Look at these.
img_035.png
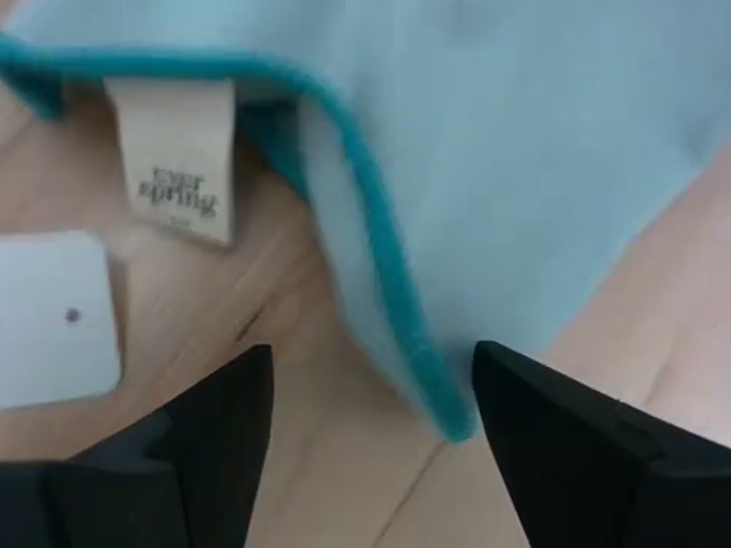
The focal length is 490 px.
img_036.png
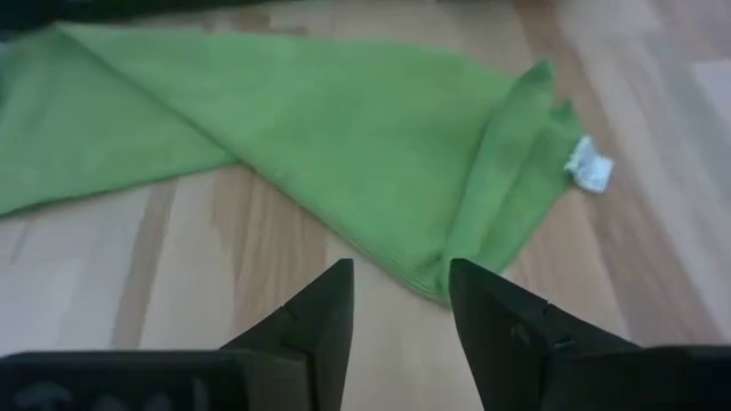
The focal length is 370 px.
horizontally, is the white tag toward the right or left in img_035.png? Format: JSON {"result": "left"}
